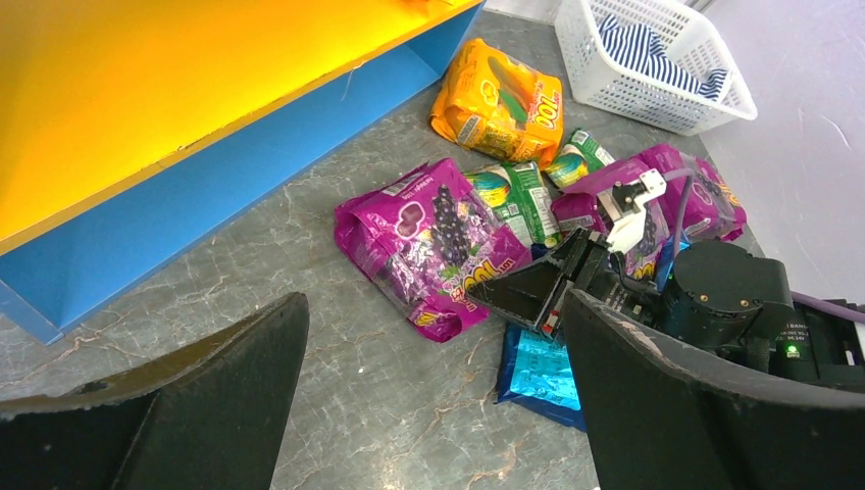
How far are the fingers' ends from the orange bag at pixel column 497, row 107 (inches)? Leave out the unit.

17.0

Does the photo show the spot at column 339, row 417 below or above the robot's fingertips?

below

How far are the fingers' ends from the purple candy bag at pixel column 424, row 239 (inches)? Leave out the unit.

10.4

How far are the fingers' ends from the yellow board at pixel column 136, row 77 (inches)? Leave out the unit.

10.2

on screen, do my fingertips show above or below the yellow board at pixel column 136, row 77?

below

